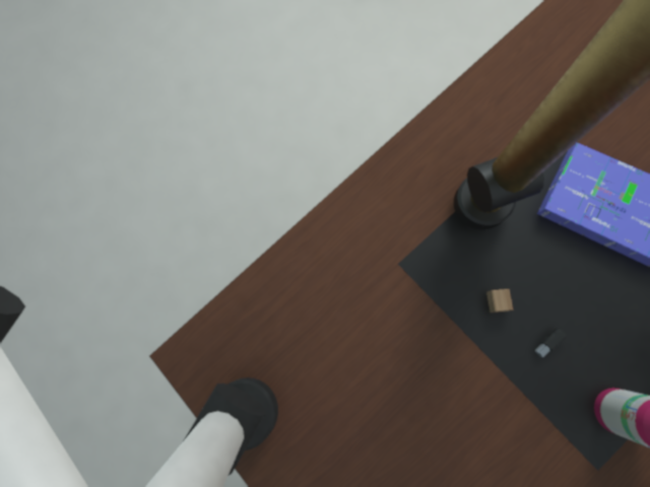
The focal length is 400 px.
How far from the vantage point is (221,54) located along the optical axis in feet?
5.053

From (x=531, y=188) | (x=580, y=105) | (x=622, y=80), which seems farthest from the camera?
(x=531, y=188)

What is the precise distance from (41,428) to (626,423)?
598 millimetres

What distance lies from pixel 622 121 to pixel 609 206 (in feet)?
0.528

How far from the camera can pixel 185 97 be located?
151.2 cm

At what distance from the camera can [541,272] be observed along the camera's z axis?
0.593 metres

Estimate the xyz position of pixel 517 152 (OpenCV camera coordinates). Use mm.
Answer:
(203, -96, 421)

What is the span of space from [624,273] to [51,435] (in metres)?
0.696

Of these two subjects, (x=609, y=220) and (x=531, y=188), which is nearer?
(x=531, y=188)

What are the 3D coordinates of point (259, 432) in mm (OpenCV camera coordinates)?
(-89, 259, 544)

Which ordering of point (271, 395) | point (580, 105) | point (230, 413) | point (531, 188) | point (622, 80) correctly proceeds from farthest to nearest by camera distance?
1. point (271, 395)
2. point (531, 188)
3. point (230, 413)
4. point (580, 105)
5. point (622, 80)

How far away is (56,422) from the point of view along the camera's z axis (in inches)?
51.00

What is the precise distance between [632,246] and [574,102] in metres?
0.361

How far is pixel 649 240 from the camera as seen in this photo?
1.853ft

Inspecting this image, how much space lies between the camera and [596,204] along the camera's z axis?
22.89 inches

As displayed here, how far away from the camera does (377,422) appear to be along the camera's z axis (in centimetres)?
56.8

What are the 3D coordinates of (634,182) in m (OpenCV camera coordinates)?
(0.453, -0.090, 0.584)

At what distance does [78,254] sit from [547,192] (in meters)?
1.459

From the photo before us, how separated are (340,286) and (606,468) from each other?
1.414ft

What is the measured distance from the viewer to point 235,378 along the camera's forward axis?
596 mm

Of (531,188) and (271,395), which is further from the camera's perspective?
(271,395)

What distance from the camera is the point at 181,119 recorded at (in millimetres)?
1494

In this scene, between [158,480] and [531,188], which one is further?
[531,188]
